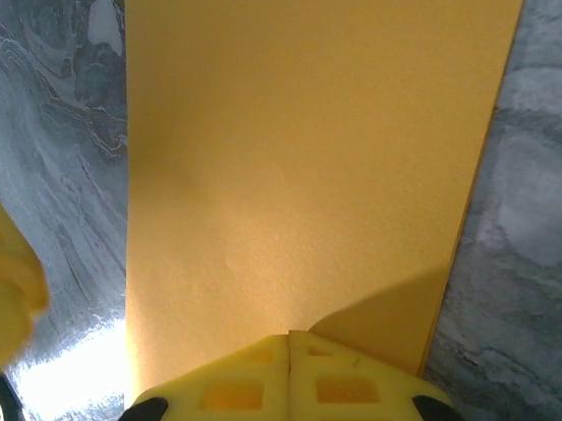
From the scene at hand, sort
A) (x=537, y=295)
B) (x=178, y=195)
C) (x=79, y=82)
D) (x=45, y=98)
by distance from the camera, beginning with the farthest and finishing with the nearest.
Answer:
(x=45, y=98) → (x=79, y=82) → (x=178, y=195) → (x=537, y=295)

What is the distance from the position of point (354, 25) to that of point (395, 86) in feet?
0.044

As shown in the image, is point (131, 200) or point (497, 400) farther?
point (131, 200)

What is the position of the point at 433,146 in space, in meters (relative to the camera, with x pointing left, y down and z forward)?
(-0.025, -0.010, 0.064)

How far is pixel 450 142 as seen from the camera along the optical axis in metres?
0.062

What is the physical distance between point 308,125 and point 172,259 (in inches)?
2.62

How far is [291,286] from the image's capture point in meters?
0.092

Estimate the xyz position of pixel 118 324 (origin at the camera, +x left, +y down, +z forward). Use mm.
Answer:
(65, 46, 161)

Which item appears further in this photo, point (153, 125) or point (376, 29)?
point (153, 125)

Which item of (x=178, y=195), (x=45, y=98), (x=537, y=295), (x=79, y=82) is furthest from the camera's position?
(x=45, y=98)

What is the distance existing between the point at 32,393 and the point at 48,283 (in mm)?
128

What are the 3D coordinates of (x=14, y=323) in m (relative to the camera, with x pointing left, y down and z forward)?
(0.050, 0.021, 0.076)

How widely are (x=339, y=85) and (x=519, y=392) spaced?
0.060 metres

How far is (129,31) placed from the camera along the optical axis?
0.371 ft

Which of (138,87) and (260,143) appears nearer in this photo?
(260,143)

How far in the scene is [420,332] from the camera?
0.238ft

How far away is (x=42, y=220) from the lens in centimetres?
19.4

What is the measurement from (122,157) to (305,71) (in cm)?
7.9

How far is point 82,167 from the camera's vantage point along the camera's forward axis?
0.499 ft

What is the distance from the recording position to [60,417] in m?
0.247

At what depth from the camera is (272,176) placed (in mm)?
88

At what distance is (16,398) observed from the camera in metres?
0.319
